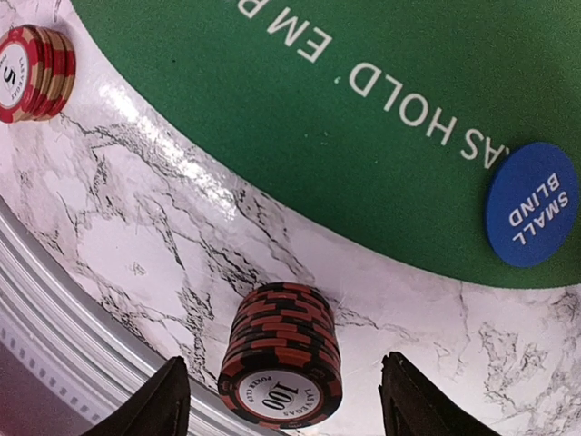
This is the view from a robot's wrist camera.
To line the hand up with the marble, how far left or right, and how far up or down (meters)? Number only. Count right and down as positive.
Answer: [-0.046, -0.031]
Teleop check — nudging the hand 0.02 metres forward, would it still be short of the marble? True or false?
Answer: True.
